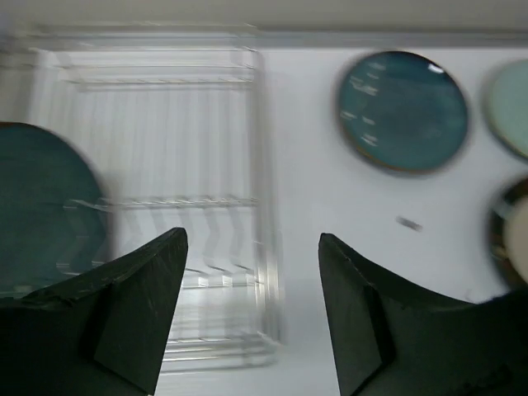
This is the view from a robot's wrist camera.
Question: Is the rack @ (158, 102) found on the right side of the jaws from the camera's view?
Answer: No.

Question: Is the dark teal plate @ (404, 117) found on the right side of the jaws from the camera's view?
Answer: Yes.

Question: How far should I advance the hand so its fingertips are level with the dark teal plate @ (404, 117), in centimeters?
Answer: 33.6 centimeters.

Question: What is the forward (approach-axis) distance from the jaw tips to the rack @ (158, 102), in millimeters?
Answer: 336 millimeters.

